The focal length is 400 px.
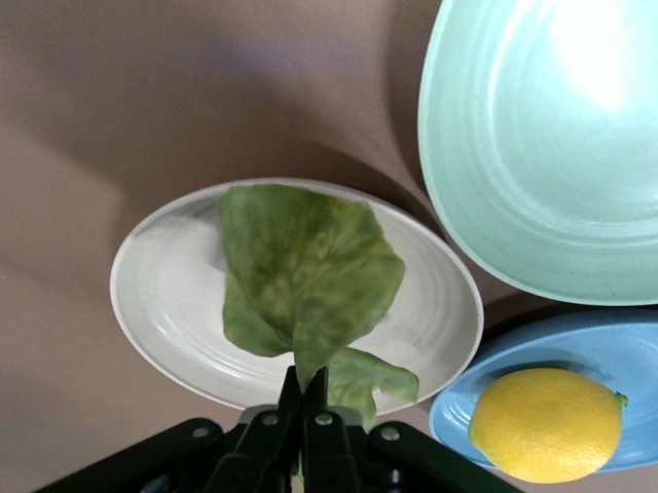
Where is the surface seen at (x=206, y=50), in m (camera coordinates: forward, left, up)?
(0.147, 0.047, 0.075)

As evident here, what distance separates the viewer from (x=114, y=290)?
7.91 inches

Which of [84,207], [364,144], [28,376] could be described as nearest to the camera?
[364,144]

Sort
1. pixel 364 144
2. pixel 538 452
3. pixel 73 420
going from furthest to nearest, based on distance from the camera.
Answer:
pixel 73 420 → pixel 538 452 → pixel 364 144

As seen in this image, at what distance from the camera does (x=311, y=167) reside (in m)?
0.177

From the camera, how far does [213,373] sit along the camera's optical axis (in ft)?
0.871

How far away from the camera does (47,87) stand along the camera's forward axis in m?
0.161

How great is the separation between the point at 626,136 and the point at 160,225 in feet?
0.644

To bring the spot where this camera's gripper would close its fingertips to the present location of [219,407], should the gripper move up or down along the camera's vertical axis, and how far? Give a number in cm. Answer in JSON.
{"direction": "down", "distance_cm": 7.0}

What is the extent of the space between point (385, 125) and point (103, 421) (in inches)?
14.95

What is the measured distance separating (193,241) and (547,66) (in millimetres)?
166

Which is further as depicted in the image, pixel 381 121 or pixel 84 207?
pixel 84 207

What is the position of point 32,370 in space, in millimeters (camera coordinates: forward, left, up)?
(315, 239, -95)

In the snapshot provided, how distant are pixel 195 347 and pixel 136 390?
11.9cm

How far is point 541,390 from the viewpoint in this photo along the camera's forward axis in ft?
0.747

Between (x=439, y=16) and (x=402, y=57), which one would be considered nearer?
(x=439, y=16)

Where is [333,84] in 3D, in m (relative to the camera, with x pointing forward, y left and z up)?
(0.153, -0.001, 0.064)

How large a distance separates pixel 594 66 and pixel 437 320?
13.8cm

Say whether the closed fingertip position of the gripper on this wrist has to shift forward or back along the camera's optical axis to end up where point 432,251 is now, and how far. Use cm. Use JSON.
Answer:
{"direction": "forward", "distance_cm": 1.9}

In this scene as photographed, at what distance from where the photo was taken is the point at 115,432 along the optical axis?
1.264 ft

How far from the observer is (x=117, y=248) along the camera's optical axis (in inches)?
8.62

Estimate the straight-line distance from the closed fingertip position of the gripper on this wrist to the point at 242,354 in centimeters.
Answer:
10.7

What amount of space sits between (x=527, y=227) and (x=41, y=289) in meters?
0.281

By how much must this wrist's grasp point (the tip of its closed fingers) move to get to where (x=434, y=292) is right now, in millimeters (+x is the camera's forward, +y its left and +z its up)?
(43, -64, 41)

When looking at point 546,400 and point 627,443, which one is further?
point 627,443

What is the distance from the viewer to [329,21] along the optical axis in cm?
13.8

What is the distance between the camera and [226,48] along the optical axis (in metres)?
0.146
